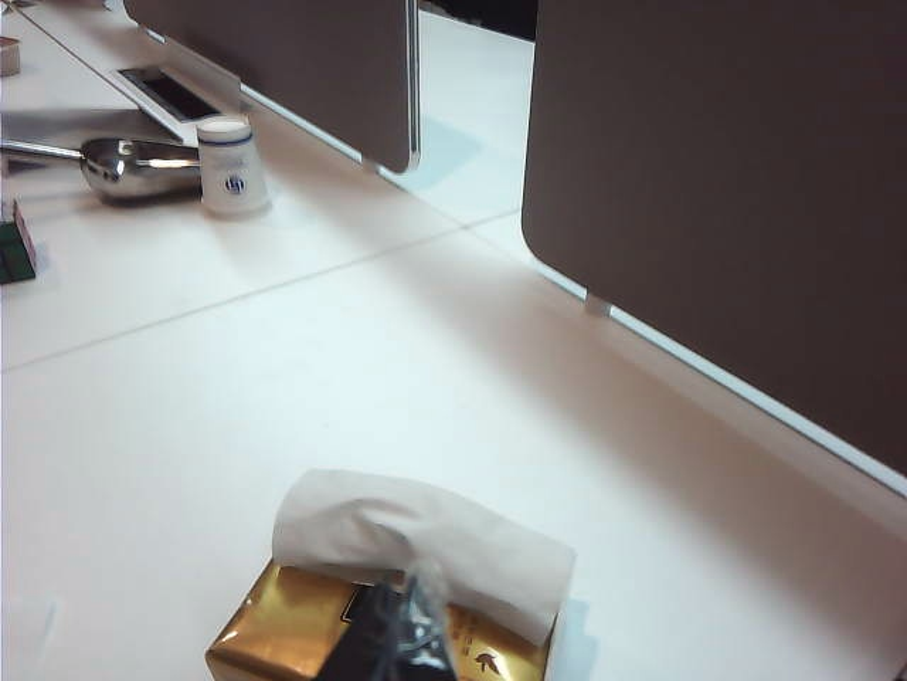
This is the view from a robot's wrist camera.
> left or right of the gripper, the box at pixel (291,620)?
Left
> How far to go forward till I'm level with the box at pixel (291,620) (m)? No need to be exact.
0.10 meters
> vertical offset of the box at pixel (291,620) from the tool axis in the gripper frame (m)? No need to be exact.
Down by 0.16 meters
